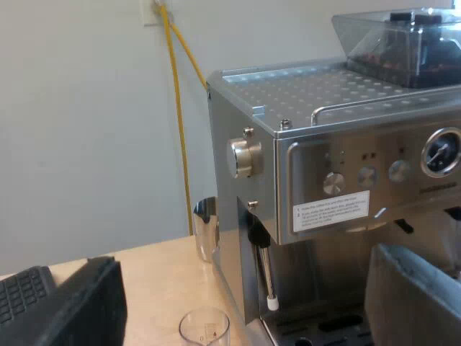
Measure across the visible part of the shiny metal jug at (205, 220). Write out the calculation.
Actual span ≈ 10.8 cm
Endpoints: (204, 198), (209, 262)
Span in the image = sqrt((209 - 204)^2 + (262 - 198)^2) = 64 px
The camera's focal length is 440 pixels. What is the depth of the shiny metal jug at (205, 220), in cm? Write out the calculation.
Distance from the camera = focal length * actual span / span in the image = 440 * 10.8 / 64 = 74.2 cm
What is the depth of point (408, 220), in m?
0.542
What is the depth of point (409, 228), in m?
0.460
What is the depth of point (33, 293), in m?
0.669
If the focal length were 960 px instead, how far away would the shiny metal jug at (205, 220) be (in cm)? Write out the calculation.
Distance from the camera = focal length * actual span / span in the image = 960 * 10.8 / 64 = 162.0 cm
